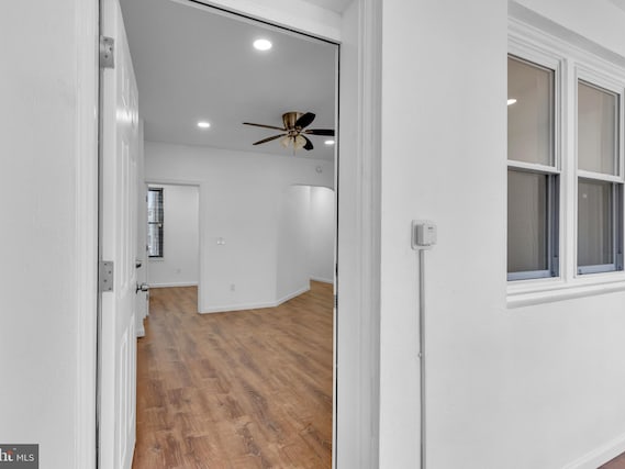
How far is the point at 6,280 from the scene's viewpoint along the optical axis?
33.5 inches

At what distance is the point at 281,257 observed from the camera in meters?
6.51

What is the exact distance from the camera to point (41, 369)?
0.87m

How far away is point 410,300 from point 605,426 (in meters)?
1.73

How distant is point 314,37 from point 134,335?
1715 mm

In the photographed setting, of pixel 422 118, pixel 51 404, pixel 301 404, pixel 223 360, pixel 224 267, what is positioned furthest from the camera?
pixel 224 267

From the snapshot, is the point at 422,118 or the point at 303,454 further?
the point at 303,454

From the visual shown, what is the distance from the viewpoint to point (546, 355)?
1757 millimetres

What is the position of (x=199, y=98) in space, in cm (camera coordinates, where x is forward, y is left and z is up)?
(360, 116, 140)

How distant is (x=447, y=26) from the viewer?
1434 mm

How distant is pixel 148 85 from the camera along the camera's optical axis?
3.30 metres

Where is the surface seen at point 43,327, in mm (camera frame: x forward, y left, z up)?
(874, 668, -232)

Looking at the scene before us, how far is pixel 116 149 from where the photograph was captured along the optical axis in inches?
47.2

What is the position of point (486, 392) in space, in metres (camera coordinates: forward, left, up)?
(1.53, -0.76, -0.69)

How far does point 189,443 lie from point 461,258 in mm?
1962

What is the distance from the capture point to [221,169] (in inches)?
226

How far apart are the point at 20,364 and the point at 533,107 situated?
247cm

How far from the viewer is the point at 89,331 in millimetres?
968

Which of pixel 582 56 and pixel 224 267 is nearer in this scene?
pixel 582 56

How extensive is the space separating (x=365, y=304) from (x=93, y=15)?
1.25 m

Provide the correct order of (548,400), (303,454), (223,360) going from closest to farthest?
(548,400)
(303,454)
(223,360)

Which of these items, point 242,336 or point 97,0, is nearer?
point 97,0

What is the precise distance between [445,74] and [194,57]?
2.10 metres
